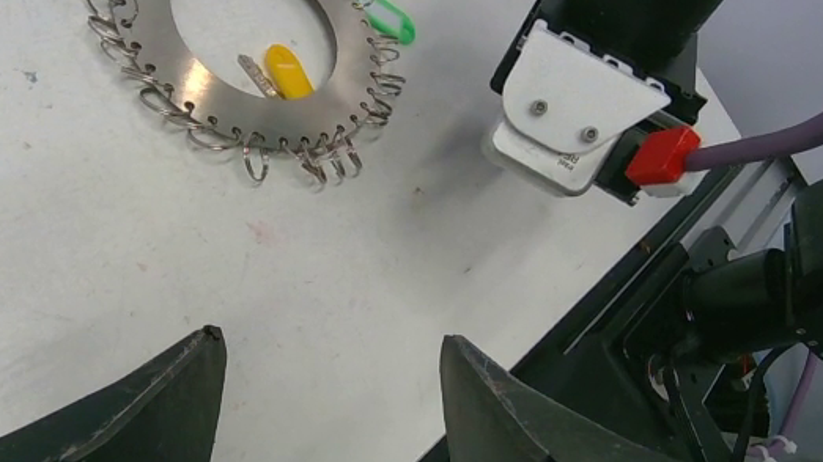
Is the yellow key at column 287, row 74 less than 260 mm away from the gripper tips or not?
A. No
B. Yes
B
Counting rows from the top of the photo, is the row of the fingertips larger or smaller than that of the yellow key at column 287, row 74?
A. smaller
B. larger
B
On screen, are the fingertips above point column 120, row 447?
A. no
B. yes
B
